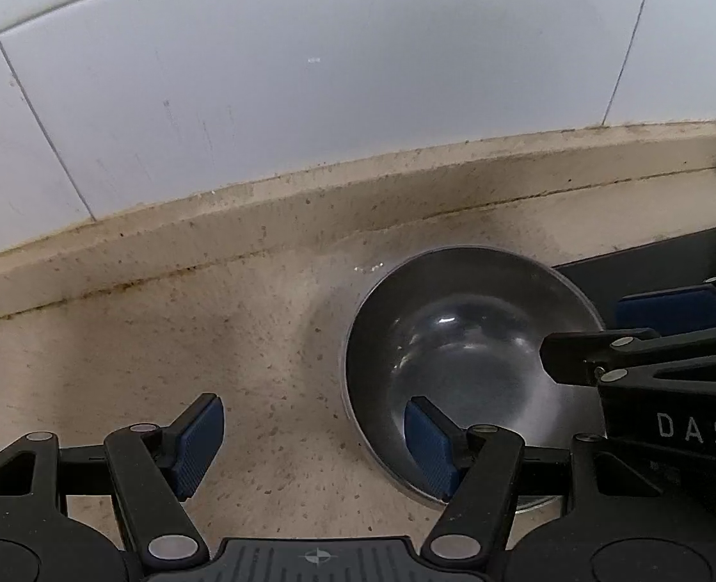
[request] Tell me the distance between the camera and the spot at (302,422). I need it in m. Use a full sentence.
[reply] Measured from the camera, the spot at (302,422) is 0.219 meters away.
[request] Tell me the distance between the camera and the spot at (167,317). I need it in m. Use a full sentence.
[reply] Measured from the camera, the spot at (167,317) is 0.249 meters away.
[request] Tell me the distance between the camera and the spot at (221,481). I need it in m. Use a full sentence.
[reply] Measured from the camera, the spot at (221,481) is 0.203 meters away.
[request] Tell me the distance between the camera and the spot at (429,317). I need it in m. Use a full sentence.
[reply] Measured from the camera, the spot at (429,317) is 0.203 meters away.
